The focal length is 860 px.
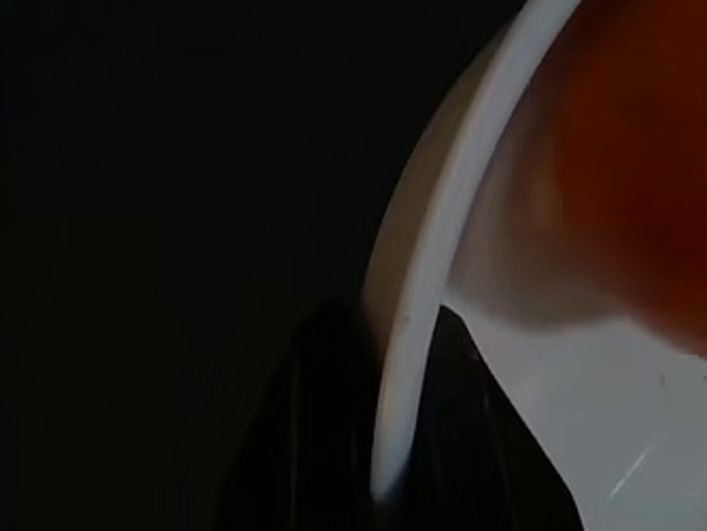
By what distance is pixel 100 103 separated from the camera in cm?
33.8

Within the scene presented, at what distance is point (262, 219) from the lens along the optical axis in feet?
1.20

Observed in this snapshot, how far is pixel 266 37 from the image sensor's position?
1.152ft

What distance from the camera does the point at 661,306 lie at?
124mm

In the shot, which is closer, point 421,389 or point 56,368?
point 421,389

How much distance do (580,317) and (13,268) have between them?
10.36 inches

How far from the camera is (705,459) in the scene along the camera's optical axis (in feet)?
0.51

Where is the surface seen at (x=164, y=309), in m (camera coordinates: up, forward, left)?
(-0.018, 0.359, 0.079)

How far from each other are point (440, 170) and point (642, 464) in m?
0.09

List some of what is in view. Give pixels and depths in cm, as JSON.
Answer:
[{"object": "bowl", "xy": [633, 396], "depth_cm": 14.5}]

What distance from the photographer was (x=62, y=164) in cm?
33.8

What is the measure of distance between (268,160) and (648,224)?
26.2 cm

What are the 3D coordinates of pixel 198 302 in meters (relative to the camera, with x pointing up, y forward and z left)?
(-0.015, 0.363, 0.066)

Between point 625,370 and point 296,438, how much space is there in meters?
0.08

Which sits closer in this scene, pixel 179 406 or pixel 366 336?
pixel 366 336

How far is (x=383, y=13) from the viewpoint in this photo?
0.36 meters

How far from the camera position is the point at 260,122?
1.176 feet

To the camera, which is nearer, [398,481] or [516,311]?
[398,481]
